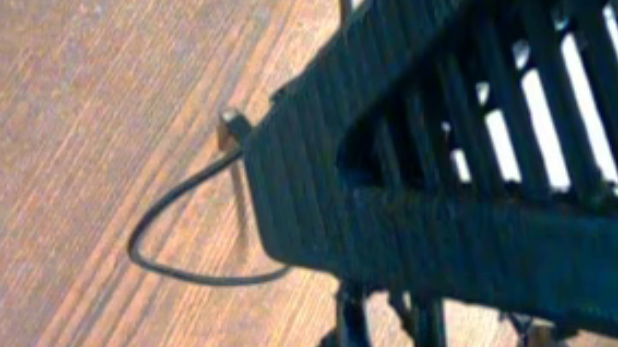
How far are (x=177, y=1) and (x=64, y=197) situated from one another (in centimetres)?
11.5

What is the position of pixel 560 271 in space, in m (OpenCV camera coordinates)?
(0.020, 0.008, 0.056)

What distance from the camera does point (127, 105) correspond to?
38.8cm

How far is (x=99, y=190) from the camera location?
0.38m

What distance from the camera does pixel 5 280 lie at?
1.218 ft

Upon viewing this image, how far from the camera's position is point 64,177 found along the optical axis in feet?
1.25

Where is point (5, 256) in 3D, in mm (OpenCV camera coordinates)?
(-138, 37, 372)

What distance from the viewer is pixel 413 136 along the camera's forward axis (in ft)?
0.24

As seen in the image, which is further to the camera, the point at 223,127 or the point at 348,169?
the point at 223,127

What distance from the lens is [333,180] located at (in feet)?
0.24

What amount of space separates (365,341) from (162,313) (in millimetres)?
305

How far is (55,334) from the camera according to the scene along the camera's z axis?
37.1 centimetres

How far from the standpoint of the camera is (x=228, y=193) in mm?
390

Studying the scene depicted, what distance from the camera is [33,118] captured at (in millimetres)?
381

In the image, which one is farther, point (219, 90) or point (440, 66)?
point (219, 90)

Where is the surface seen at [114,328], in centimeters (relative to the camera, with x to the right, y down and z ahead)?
(-9.0, 7.3, 37.5)

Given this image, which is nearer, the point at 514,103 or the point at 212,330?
the point at 514,103

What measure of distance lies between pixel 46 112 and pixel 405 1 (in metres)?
0.34

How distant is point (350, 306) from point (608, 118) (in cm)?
4.6

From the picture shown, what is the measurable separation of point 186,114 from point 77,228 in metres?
0.07

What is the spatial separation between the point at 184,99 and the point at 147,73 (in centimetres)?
2.3
